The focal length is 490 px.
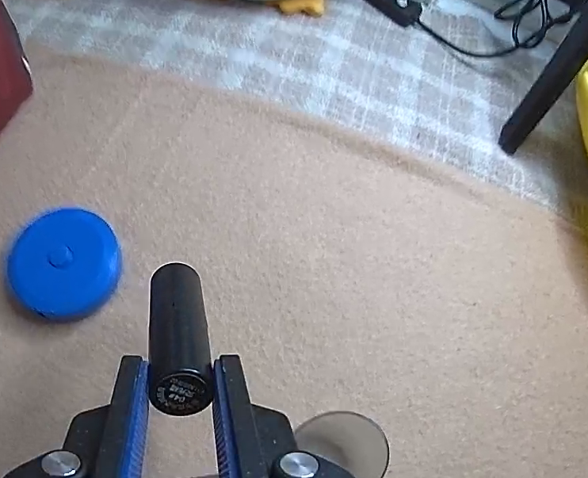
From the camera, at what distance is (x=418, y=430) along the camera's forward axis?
0.621ft

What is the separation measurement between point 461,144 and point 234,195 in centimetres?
13.3

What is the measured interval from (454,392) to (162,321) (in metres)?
0.136

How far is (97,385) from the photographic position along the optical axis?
0.580ft

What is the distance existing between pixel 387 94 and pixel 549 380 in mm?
175

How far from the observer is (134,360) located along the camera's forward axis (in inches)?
4.43

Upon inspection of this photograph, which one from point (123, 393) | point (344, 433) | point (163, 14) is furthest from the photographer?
point (163, 14)

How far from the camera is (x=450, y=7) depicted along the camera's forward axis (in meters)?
0.322

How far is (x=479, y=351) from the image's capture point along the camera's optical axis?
20.9 cm

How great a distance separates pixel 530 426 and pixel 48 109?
0.291m

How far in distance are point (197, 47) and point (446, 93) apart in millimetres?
152

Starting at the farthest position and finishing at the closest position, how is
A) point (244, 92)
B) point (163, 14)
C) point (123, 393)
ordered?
point (163, 14)
point (244, 92)
point (123, 393)

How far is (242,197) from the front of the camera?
0.739 feet

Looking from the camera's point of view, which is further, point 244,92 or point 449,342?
point 244,92

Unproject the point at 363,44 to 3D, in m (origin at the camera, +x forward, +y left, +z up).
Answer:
(0.291, -0.048, 0.120)

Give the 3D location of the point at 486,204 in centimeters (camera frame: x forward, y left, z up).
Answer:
(24.5, -10.3, 1.8)

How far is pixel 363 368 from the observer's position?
198 millimetres

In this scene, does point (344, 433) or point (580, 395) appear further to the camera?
point (580, 395)

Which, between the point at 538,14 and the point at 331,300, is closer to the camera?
the point at 331,300

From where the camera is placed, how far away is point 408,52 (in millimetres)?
293

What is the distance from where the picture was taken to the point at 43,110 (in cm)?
23.3

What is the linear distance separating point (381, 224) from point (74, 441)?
0.579 ft

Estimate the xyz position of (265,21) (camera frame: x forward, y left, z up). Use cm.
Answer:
(28.8, 1.3, 13.7)
